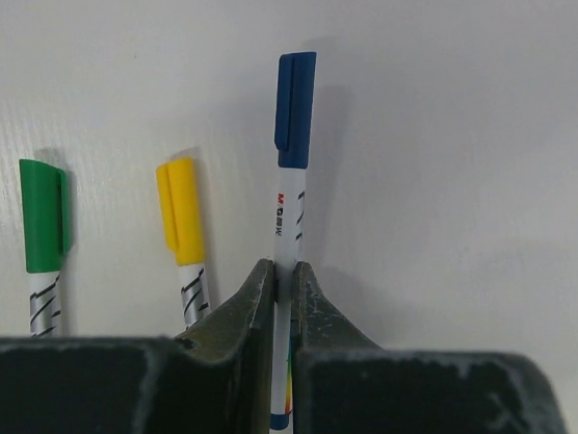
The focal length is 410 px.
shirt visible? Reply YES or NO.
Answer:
NO
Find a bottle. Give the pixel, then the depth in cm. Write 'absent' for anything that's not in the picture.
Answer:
absent
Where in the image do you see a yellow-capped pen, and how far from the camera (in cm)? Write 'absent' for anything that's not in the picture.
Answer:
[181, 211], 15.4 cm
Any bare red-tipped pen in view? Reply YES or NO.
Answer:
NO
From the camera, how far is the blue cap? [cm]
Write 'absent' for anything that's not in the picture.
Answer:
Somewhere near 13.7 cm.
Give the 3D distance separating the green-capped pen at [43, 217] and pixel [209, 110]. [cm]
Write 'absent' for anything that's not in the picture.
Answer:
Roughly 7.3 cm.
